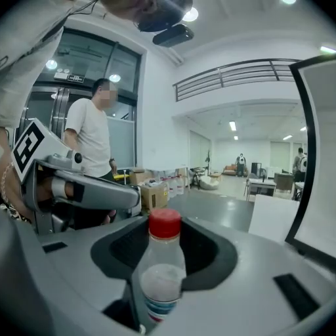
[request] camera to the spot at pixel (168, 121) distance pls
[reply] The camera is 2.98 m from the spot at pixel (168, 121).
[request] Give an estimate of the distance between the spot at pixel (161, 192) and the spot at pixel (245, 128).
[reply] approx 5.08 m
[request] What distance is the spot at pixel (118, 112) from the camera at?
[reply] That's 2.30 m.
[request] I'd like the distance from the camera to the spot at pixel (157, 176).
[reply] Approximately 2.25 m.
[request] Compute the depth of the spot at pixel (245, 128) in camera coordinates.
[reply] Roughly 3.95 m.
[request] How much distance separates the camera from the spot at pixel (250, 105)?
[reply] Approximately 2.06 m.
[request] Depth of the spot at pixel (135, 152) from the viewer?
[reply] Maybe 2.50 m.
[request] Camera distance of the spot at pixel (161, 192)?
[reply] I'd say 1.89 m.
